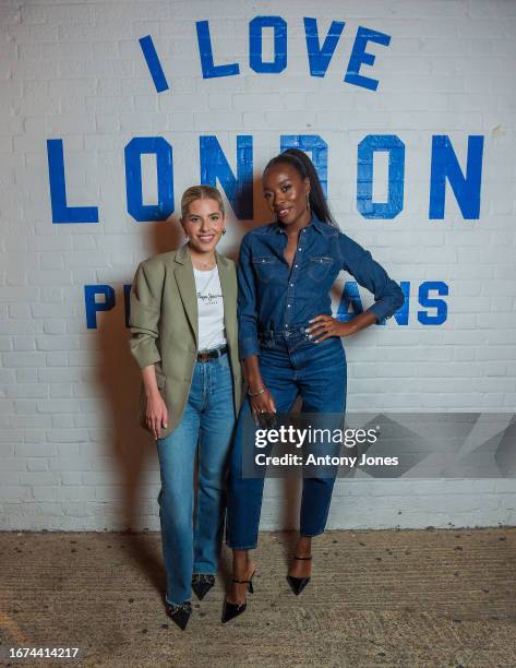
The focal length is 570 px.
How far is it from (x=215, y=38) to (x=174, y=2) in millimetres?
255

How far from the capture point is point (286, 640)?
2.32 meters

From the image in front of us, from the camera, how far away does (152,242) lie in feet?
9.44

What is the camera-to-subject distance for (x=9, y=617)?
8.05 feet

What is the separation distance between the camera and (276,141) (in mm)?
2803

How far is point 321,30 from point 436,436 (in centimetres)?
218

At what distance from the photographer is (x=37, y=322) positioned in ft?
9.75

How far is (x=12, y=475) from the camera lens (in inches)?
124

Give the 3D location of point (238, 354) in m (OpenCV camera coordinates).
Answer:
(-0.08, 0.09, 2.42)

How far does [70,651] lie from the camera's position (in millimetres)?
2262

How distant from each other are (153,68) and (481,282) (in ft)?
6.51

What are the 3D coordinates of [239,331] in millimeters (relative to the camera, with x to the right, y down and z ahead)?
(-80, -12, 2432)

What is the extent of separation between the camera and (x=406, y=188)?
2873mm

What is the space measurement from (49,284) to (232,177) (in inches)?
43.1

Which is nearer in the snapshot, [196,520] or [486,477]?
[196,520]

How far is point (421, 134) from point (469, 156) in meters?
0.27

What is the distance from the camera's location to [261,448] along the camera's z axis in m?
2.53

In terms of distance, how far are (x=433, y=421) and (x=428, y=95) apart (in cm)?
170

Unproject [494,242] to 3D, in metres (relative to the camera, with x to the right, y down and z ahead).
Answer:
(1.23, -0.47, 2.95)

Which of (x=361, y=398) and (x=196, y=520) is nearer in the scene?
(x=196, y=520)
